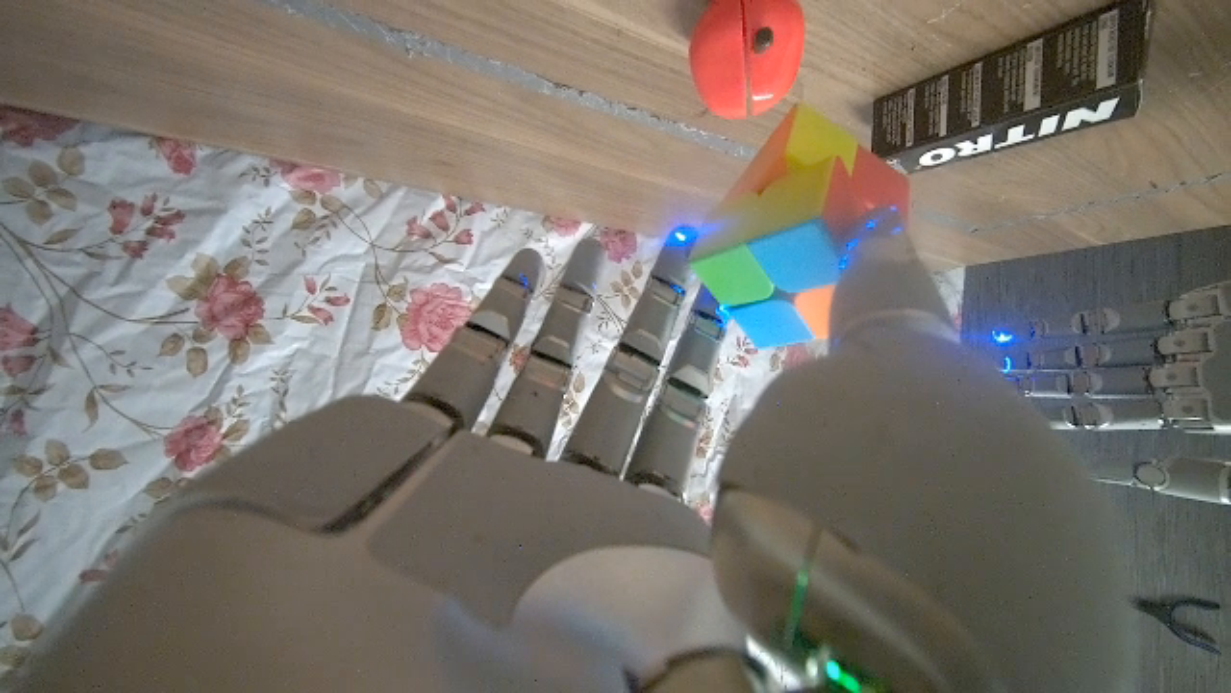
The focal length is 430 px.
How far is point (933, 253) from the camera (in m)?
0.693
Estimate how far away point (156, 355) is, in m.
0.413
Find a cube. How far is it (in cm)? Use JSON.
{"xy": [799, 228], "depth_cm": 11.3}
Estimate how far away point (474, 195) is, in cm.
52.2
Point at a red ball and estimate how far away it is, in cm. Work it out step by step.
Position in the image: (749, 54)
Endpoints: (689, 59), (801, 59)
Size in pixels = 801 − 689 = 112 px
True size ≈ 5.7 cm
Distance = focal length × true size ÷ size in pixels = 430 × 5.7 ÷ 112 = 21.9 cm
